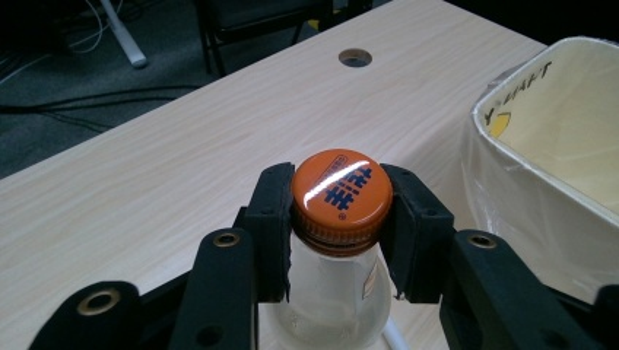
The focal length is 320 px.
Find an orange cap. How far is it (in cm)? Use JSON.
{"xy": [342, 193], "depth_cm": 8.8}
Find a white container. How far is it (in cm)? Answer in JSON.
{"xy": [561, 225], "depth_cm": 16.0}
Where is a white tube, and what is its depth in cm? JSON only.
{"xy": [391, 334], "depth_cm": 24.7}
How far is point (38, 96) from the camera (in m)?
1.434
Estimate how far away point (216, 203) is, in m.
0.322
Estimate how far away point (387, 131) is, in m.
0.381
